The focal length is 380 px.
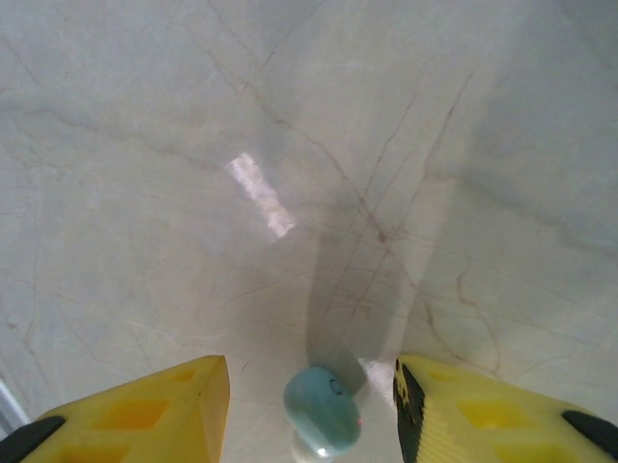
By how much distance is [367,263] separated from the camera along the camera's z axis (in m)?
0.089

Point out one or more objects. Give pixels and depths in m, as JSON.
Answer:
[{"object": "pale marble-look table", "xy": [290, 145], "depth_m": 0.087}]

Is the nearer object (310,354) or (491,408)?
(491,408)

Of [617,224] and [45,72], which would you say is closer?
[617,224]

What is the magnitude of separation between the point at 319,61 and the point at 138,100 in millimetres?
48

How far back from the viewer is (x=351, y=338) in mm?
94

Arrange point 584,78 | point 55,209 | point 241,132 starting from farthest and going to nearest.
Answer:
point 55,209
point 241,132
point 584,78

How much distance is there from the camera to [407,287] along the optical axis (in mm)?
87

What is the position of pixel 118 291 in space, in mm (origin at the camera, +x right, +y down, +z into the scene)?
(-56, 18, 113)

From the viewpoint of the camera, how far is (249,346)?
10.4 cm

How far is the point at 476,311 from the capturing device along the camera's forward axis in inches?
3.30

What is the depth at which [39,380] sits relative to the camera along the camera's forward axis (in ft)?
0.443

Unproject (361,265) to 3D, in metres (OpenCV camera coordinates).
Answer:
(0.013, 0.008, 0.089)

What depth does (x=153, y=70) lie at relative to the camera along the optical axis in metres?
0.092

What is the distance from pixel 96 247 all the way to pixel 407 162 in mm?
91

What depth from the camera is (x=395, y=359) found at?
0.304ft

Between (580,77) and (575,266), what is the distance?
3.6 cm
